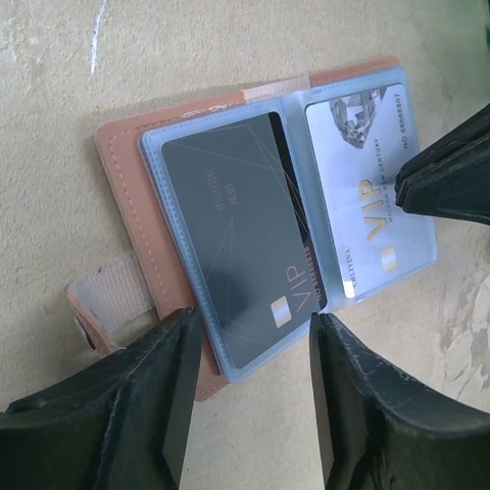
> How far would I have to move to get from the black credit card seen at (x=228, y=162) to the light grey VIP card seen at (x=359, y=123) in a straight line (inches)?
Roughly 2.6 inches.
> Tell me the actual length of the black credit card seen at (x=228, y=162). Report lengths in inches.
It measures roughly 3.3 inches.
